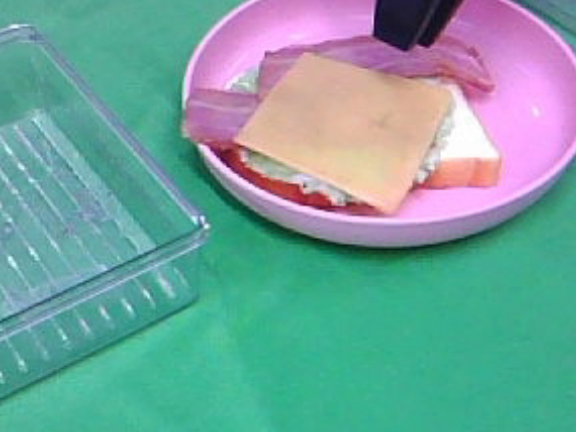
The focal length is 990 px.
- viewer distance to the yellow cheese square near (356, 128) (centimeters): 49.7
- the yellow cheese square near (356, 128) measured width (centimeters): 8.2
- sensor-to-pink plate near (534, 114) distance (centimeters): 53.8
